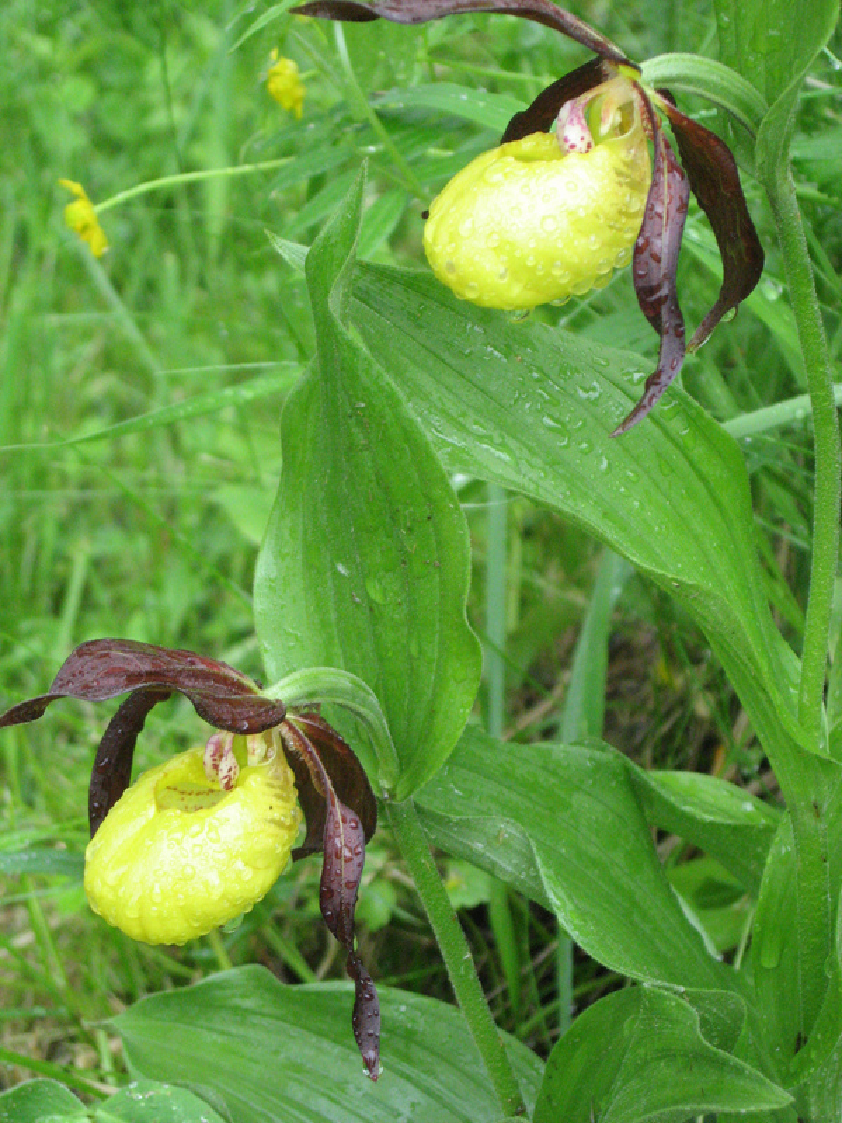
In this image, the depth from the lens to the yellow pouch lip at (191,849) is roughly 209 mm.
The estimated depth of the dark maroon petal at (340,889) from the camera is 222 mm.
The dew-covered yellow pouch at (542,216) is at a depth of 210 mm.
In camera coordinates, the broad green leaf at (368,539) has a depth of 234 mm.
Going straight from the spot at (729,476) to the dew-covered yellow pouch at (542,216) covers 63 mm.
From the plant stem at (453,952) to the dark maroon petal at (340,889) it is 26 mm.
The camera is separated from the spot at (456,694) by 227 mm.
